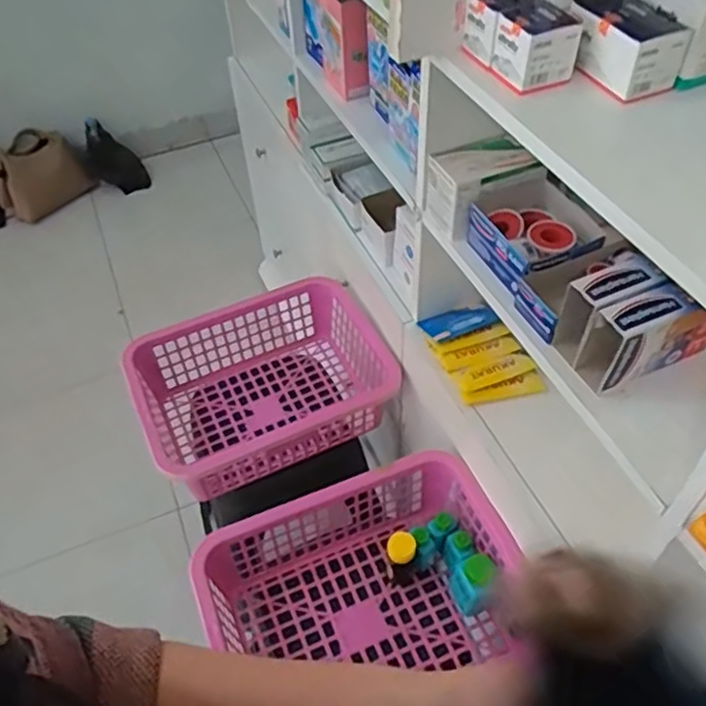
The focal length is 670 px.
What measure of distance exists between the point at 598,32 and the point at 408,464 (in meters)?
0.607

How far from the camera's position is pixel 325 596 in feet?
3.295

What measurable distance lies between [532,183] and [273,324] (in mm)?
615

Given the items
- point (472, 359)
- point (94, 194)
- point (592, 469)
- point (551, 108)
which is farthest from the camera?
point (94, 194)

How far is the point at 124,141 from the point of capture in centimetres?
255.4

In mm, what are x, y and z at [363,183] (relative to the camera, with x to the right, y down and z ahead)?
(18, -304, 1204)

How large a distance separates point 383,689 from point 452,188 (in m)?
0.588

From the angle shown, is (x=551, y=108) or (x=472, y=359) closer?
(x=551, y=108)

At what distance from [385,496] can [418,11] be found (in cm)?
65.7

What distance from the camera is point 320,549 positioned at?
1031 millimetres

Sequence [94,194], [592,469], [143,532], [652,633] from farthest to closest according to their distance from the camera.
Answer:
[94,194], [143,532], [592,469], [652,633]

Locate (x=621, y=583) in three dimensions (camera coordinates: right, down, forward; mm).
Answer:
(127, 109, 316)

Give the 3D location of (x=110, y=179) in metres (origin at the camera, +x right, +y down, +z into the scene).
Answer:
(-0.886, -0.631, 2.441)

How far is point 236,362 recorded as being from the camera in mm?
1299

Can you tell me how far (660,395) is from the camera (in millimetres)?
670

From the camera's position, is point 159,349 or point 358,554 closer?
point 358,554

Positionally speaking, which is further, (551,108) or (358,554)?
(358,554)

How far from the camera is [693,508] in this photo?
1.854 feet

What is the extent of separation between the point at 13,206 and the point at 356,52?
1.860m

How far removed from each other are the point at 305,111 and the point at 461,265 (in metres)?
0.583

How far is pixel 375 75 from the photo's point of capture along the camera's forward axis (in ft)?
3.294

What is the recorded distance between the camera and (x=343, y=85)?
1076 mm

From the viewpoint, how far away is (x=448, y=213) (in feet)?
2.693
